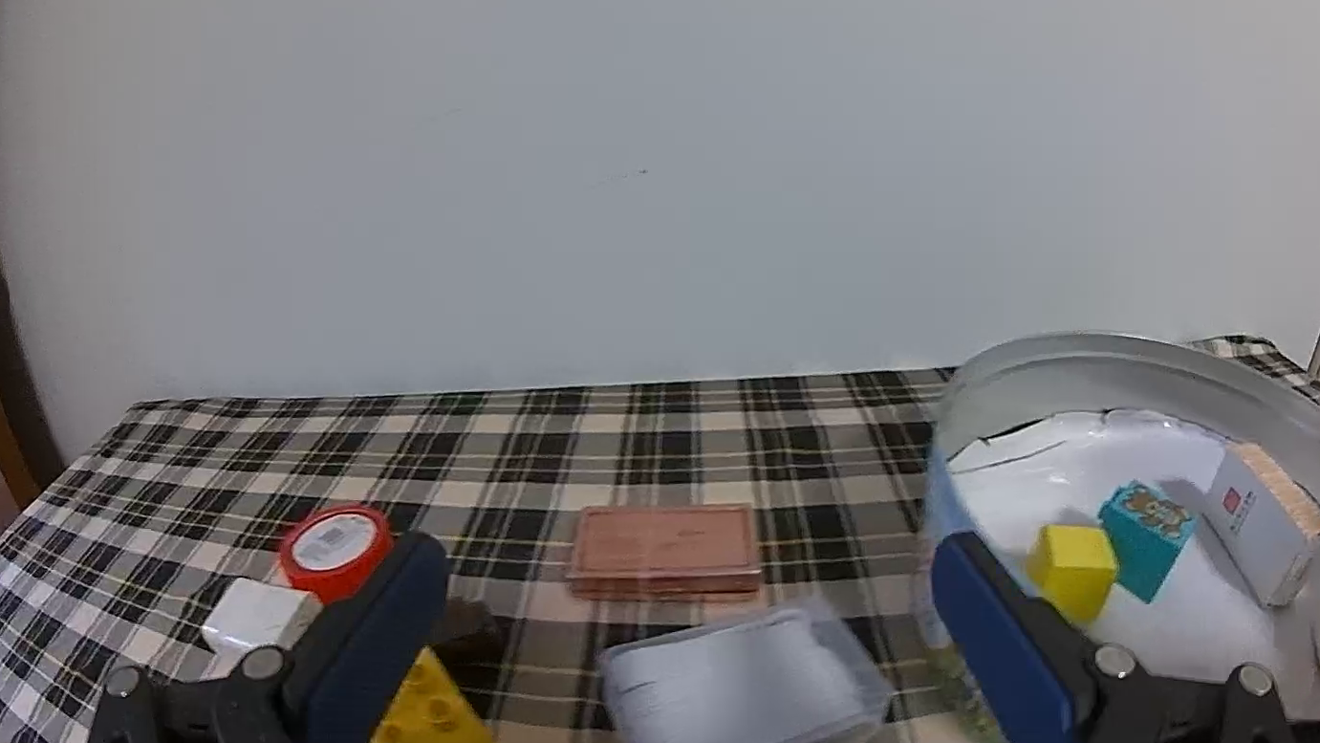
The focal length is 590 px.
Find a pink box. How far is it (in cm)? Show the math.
Position in the image: (665, 552)
Endpoints: (571, 555), (760, 551)
Apparent size = sqrt((760 - 571)**2 + (555 - 551)**2) = 189 px
True size ~ 7.3 cm
Depth = focal length * true size / apparent size = 590 * 7.3 / 189 = 22.8 cm
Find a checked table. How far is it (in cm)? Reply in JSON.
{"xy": [706, 426], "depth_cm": 33.8}
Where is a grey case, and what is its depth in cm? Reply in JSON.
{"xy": [745, 693], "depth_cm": 15.6}
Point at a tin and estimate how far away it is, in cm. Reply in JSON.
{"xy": [1175, 359], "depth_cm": 26.5}
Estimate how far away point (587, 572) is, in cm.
21.2
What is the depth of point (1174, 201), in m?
0.34
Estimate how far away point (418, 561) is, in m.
0.09
